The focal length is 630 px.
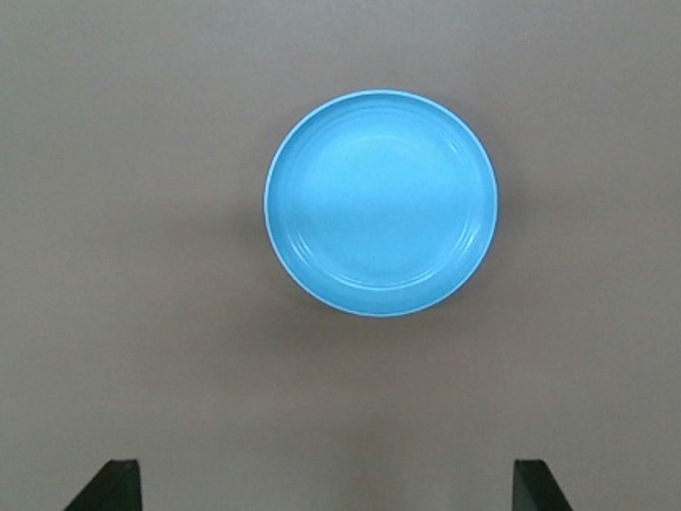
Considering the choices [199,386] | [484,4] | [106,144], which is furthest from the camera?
[199,386]

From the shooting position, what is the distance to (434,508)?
64.8 cm

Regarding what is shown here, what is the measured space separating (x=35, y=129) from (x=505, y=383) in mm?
484

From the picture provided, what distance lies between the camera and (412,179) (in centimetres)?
54.3

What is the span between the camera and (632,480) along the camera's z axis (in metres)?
0.63

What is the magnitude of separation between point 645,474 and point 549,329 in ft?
0.64

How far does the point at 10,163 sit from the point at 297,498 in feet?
1.37

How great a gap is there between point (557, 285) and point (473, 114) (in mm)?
176

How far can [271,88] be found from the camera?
531 mm

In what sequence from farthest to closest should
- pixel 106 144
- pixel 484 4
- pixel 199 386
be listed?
pixel 199 386, pixel 106 144, pixel 484 4

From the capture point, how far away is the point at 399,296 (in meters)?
0.56

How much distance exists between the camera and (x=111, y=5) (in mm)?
516

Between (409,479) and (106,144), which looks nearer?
(106,144)

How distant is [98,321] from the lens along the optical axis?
600 mm

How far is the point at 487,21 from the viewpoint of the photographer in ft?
1.67

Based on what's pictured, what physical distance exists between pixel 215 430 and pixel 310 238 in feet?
0.72

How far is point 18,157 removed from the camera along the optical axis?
55.7cm

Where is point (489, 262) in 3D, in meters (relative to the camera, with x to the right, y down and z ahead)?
(0.135, 0.006, 0.568)

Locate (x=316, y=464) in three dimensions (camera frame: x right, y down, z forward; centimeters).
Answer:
(-2.3, 20.8, 63.7)

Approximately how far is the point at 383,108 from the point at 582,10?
18.2cm

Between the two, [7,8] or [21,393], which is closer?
[7,8]

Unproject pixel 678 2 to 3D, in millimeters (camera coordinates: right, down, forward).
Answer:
(278, -208, 497)

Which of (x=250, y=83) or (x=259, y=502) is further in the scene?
(x=259, y=502)
